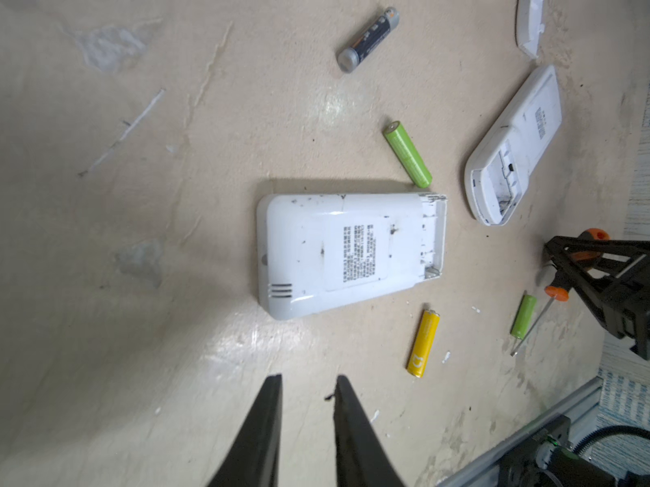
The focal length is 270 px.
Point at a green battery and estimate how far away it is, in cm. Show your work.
Position in the image: (404, 149)
Edges: (389, 124), (428, 186)
Apparent span = √((428 - 389)² + (186 - 124)²) = 73 px
True span ≈ 4.3 cm
Depth = focal length × true span / apparent span = 270 × 4.3 / 73 = 15.9 cm
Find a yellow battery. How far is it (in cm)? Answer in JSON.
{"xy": [426, 333], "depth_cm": 18.8}
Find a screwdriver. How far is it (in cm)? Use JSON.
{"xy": [559, 288], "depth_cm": 28.2}
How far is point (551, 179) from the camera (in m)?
0.294
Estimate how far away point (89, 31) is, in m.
0.088
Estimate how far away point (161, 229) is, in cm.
10.5
